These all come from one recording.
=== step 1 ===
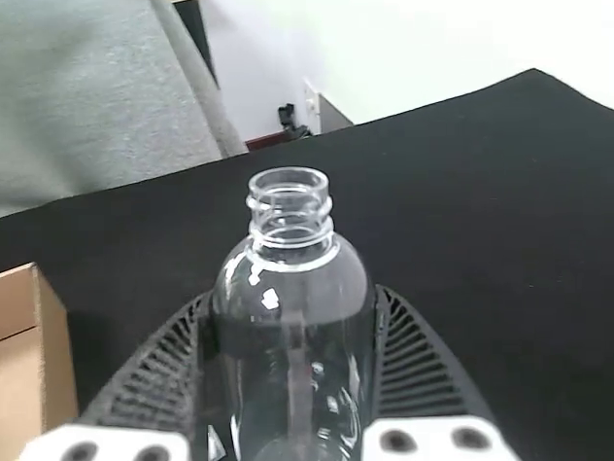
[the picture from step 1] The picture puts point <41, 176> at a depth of 42.9 cm.
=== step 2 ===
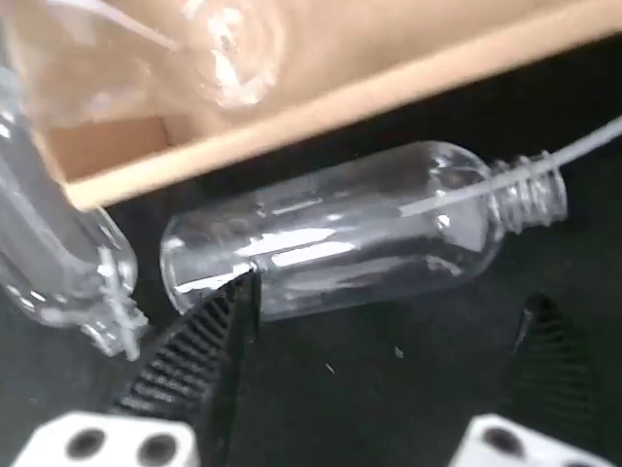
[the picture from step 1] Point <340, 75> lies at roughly 101.9 cm from the camera.
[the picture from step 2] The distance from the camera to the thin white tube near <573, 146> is 12.8 cm.
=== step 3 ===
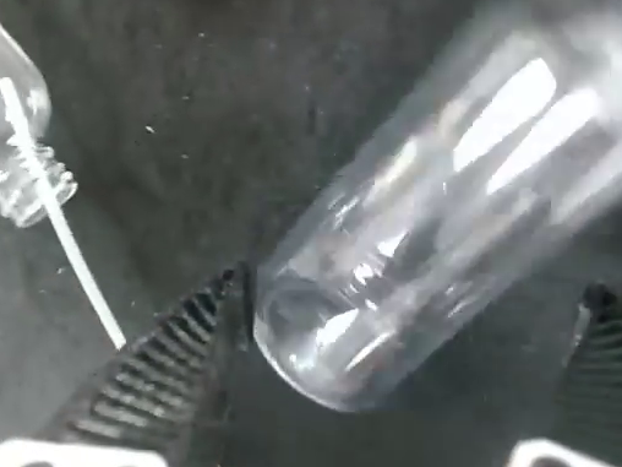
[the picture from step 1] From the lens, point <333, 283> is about 11.0 cm away.
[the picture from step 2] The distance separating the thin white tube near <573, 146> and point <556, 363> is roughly 6.9 cm.
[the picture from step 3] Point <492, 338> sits 15.1 cm from the camera.
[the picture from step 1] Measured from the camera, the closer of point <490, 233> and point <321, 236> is point <321, 236>.
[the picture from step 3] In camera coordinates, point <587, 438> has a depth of 8.3 cm.
